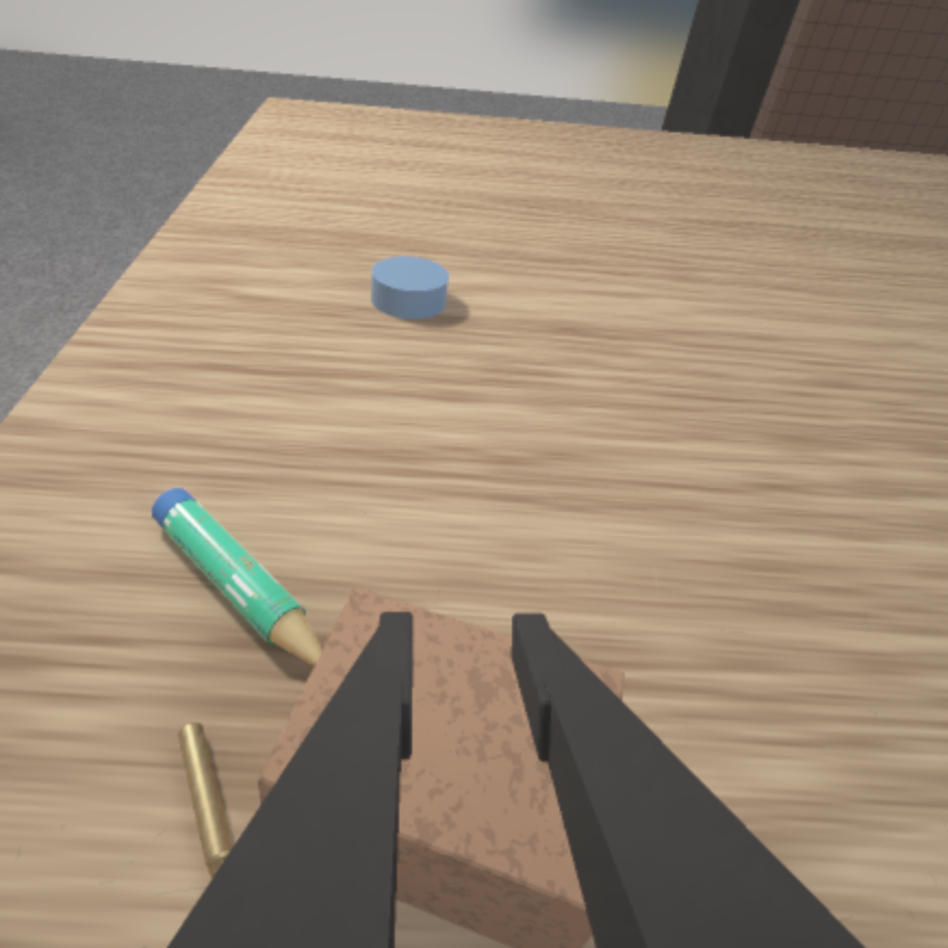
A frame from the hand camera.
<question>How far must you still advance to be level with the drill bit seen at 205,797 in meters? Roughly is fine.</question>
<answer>About 0.05 meters</answer>
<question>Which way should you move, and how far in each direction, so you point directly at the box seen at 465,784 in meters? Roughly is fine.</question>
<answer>Right 0.00 meters and down 0.06 meters</answer>
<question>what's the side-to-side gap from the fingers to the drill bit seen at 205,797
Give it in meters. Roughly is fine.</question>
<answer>Left 0.08 meters</answer>
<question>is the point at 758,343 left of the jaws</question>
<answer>No</answer>
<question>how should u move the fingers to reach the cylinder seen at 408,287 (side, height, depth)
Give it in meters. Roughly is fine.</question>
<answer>Left 0.02 meters, up 0.09 meters and forward 0.33 meters</answer>
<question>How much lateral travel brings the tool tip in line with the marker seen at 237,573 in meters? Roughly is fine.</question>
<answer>Left 0.08 meters</answer>
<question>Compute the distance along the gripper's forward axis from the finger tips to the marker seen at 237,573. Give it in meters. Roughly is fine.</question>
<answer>About 0.11 meters</answer>
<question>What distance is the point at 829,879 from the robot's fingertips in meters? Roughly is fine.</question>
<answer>About 0.17 meters</answer>
